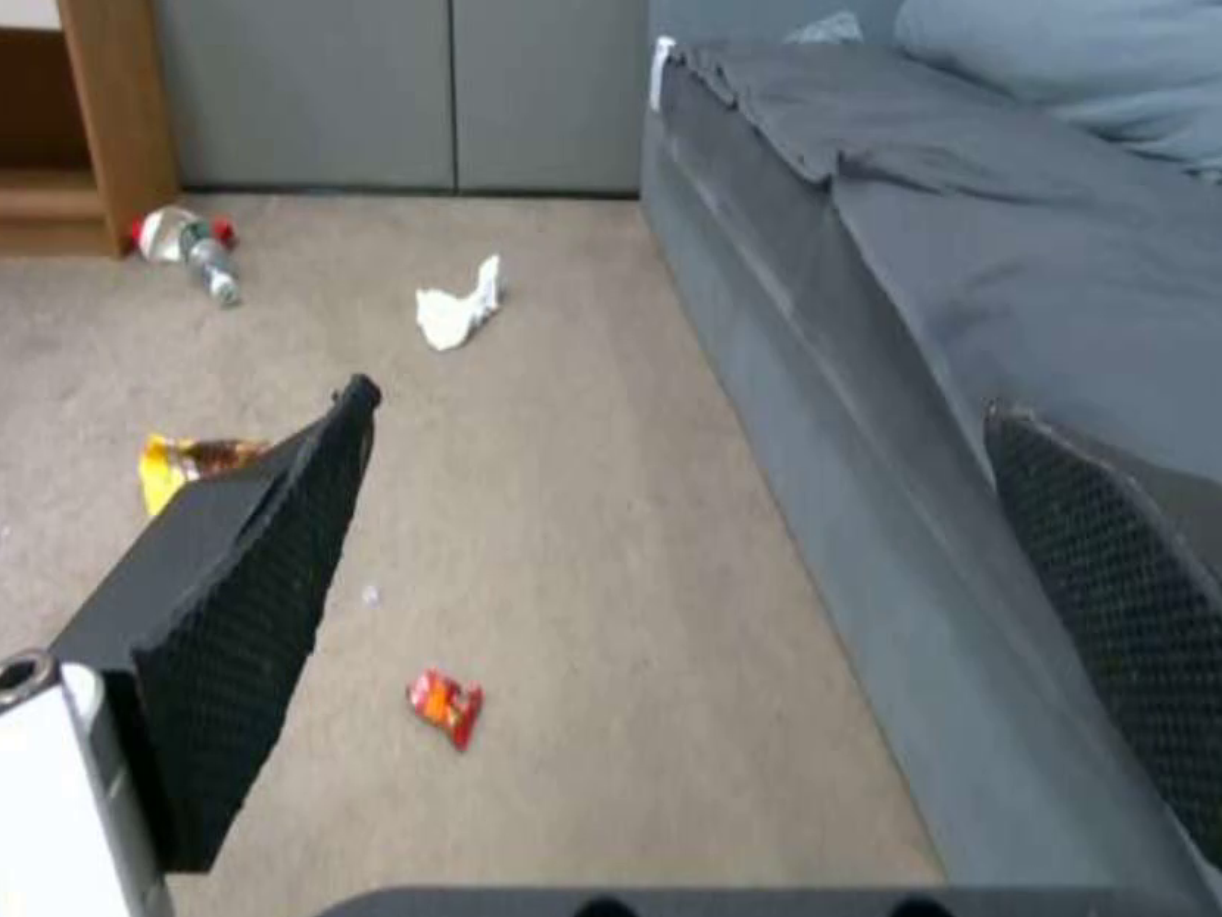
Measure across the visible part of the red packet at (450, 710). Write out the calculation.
Physical size ~ 5.7 cm
Edges: (408, 695), (475, 720)
Size in the image = sqrt((475 - 408)**2 + (720 - 695)**2) = 72 px
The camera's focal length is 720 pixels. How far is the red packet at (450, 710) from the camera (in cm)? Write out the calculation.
Distance from the camera = focal length * physical size / size in the image = 720 * 5.7 / 72 = 57.0 cm
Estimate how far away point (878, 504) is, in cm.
55.3
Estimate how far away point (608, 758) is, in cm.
54.6
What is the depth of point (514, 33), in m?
1.441
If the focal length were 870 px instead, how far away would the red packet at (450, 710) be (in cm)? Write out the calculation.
Distance from the camera = focal length * physical size / size in the image = 870 * 5.7 / 72 = 68.9 cm
